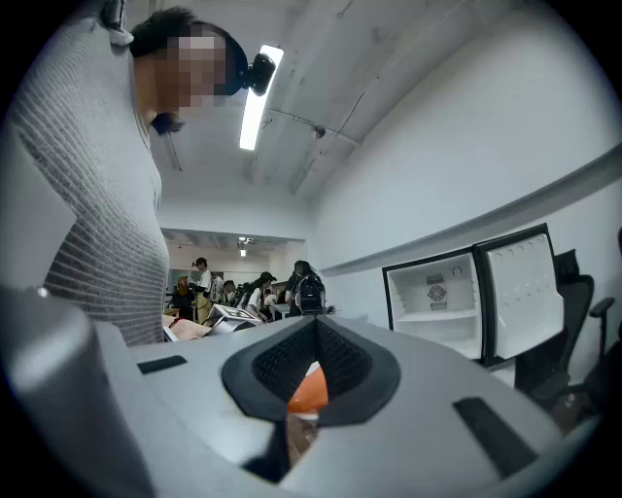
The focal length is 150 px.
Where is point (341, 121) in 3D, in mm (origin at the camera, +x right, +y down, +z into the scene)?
(381, -1633, 1579)

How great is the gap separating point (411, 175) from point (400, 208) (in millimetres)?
358

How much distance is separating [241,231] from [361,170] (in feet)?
7.401

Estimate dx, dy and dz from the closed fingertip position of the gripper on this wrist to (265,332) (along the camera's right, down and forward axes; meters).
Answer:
(-0.022, 0.000, -0.027)

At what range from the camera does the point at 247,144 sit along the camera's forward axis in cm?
155.1

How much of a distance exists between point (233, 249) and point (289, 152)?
3.919m

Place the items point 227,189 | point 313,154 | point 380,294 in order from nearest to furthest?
point 380,294 → point 313,154 → point 227,189

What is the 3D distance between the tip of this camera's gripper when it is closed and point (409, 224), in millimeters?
1537

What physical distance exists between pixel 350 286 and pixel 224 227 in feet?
7.971

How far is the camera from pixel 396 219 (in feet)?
4.692

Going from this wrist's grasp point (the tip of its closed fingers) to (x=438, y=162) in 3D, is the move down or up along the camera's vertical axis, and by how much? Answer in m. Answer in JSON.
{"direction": "up", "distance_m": 0.781}

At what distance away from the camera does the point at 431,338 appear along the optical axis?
563 millimetres

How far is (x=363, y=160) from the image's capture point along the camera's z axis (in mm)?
1858

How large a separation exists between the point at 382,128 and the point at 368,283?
6.898 feet

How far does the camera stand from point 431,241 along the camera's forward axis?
120.6 cm

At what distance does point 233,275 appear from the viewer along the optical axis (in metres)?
4.628

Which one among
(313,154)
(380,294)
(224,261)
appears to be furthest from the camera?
(224,261)

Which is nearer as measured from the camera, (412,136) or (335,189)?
(412,136)

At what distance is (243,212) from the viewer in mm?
2633

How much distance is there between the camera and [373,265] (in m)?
1.882

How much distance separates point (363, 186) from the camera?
1860mm

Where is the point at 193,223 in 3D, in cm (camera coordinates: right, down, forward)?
(-212.8, -39.0, 219.7)

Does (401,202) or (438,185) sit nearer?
(438,185)

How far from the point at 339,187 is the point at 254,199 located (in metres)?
1.688

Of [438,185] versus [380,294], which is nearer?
[438,185]

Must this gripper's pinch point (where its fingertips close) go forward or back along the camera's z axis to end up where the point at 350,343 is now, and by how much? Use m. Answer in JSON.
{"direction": "back", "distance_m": 0.037}

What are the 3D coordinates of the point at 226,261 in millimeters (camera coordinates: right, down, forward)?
(-2964, 560, 4638)
